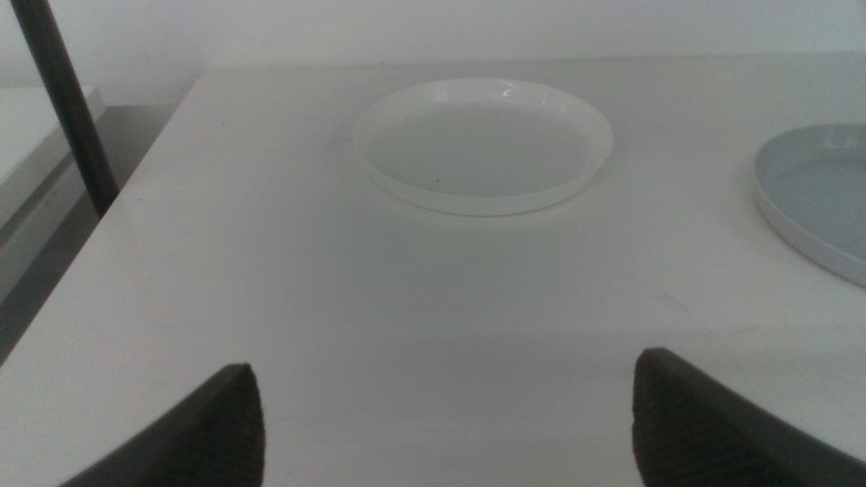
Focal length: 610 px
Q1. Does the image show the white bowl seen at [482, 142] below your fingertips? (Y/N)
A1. N.

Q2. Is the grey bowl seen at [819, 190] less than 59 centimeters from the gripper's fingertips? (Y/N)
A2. Y

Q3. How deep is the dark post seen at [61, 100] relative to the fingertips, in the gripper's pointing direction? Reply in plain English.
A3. Measured along the approach axis, the fingertips are short of the dark post seen at [61, 100] by 283 millimeters.

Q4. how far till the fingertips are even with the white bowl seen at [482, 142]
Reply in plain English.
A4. The along-axis distance from the fingertips to the white bowl seen at [482, 142] works out to 362 millimeters.

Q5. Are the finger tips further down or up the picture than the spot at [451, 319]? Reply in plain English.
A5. In the picture, the finger tips appear further down.

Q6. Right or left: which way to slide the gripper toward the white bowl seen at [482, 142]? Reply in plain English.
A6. For alignment with the white bowl seen at [482, 142], the direction of travel is right.

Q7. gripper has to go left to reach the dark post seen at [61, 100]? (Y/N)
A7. Y

